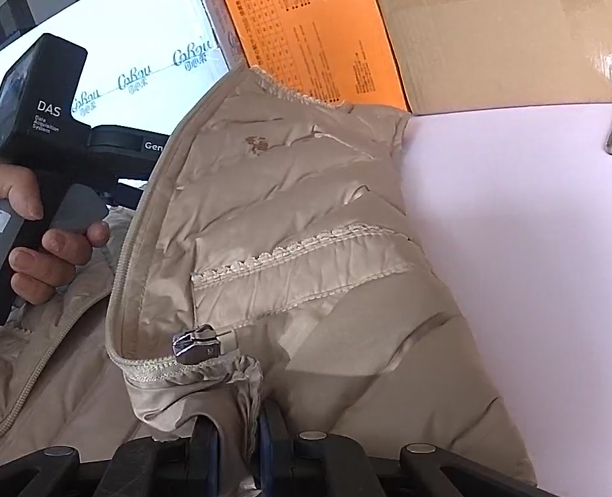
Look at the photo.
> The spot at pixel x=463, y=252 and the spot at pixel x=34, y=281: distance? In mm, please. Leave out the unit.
238
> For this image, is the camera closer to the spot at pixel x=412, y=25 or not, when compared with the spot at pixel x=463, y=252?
no
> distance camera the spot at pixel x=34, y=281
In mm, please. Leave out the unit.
255
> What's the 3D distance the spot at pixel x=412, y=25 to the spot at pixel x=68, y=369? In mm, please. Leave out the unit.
454
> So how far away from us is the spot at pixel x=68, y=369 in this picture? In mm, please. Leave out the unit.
227
